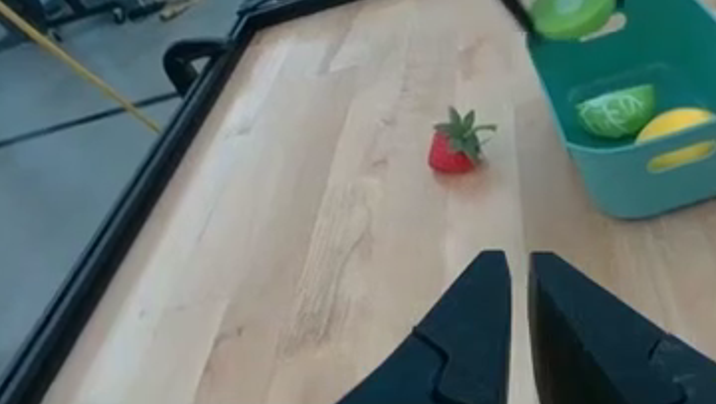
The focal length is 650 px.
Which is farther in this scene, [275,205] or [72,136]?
[72,136]

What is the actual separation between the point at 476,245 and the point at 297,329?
11.1 centimetres

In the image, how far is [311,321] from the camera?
1.233 ft

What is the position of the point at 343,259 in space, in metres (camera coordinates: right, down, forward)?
(-0.007, 0.035, 0.404)

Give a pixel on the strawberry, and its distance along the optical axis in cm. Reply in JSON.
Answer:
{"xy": [456, 146], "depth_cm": 40.2}

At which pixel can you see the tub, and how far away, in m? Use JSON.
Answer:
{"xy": [695, 78], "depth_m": 0.369}

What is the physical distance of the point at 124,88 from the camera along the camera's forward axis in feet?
10.507

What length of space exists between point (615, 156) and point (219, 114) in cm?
42.8

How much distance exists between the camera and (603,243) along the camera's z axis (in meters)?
0.322

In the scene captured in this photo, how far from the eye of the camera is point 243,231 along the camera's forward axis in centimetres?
47.2

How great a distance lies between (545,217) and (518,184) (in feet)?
0.123

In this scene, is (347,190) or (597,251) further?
(347,190)

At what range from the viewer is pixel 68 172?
8.935ft

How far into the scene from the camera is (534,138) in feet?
1.349

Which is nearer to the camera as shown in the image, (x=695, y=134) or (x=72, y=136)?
(x=695, y=134)

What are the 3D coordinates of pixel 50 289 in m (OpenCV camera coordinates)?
(-0.908, 0.260, 2.115)

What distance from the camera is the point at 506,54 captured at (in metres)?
0.503

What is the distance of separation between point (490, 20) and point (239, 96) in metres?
0.252

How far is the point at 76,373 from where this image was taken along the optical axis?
1.417 feet
